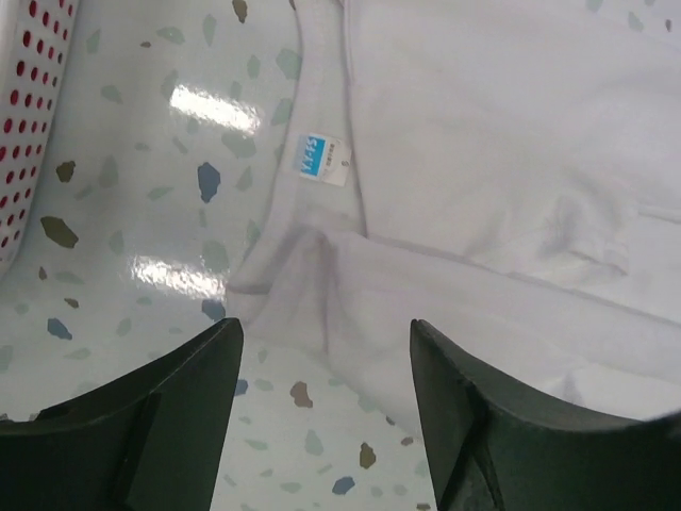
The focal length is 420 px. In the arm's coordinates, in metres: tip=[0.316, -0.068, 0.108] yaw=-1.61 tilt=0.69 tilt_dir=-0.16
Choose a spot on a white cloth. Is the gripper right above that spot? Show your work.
White cloth: at (474, 95)
Going straight down, the gripper lands at: (313, 273)
Gap right in the image ≈ 0.092 m
Gap up in the image ≈ 0.104 m
Image right, in the arm's axes = (cos(yaw), sin(yaw)) = (cos(-1.61), sin(-1.61)) = (-0.039, -0.999)
Image up, in the arm's axes = (-sin(yaw), cos(yaw)) = (0.999, -0.039)
Move = gap right · image right + gap up · image up = 0.092 · (-0.039, -0.999) + 0.104 · (0.999, -0.039) = (0.100, -0.096) m
Goal = tip + move = (0.316, -0.068) + (0.100, -0.096) = (0.416, -0.164) m
Length of the move = √(0.100² + (-0.096)²) = 0.139 m
Lined up (within 0.02 m)? 0.139 ≥ 0.02, so no
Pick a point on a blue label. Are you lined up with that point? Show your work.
Blue label: at (313, 151)
Going straight down, the gripper lands at: (313, 273)
Gap right in the image ≈ -0.001 m
Gap up in the image ≈ 0.069 m
Image right, in the arm's axes = (cos(yaw), sin(yaw)) = (cos(-1.61), sin(-1.61)) = (-0.039, -0.999)
Image up, in the arm's axes = (-sin(yaw), cos(yaw)) = (0.999, -0.039)
Move = gap right · image right + gap up · image up = -0.001 · (-0.039, -0.999) + 0.069 · (0.999, -0.039) = (0.069, -0.002) m
Goal = tip + move = (0.316, -0.068) + (0.069, -0.002) = (0.385, -0.070) m
Length of the move = √(0.069² + (-0.002)²) = 0.069 m
Lined up (within 0.02 m)? 0.069 ≥ 0.02, so no
